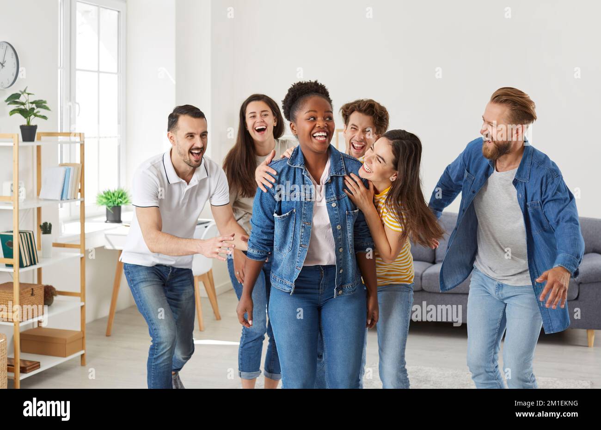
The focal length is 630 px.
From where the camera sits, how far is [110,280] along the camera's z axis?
4.86 meters

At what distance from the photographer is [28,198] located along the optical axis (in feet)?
12.4

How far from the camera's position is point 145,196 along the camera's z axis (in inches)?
104

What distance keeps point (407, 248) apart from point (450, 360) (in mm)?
1795

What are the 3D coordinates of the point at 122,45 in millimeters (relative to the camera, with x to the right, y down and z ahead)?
(-1465, -1398, 5184)

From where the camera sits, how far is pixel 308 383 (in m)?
2.12

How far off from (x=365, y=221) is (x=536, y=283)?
27.0 inches

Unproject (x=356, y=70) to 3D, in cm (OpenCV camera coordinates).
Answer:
(50, -130, 566)

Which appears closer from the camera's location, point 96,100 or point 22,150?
point 22,150

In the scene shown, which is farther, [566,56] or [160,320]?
[566,56]

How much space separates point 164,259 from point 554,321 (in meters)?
1.61

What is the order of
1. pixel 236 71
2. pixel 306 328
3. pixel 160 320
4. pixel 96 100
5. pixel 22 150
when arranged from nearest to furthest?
1. pixel 306 328
2. pixel 160 320
3. pixel 22 150
4. pixel 96 100
5. pixel 236 71

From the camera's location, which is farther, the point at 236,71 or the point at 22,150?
the point at 236,71

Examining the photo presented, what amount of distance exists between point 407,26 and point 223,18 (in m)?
1.63

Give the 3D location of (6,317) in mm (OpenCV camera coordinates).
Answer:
(-1568, 548, 3357)

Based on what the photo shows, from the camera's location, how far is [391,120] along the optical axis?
5582 millimetres

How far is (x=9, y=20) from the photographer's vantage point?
3627mm

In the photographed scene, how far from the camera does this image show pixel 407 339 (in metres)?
4.46

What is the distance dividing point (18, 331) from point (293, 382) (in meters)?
1.89

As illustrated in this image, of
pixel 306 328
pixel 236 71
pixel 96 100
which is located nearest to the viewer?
pixel 306 328

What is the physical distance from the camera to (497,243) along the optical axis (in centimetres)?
243

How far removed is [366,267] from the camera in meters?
2.21

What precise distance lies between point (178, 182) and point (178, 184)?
0.7 inches
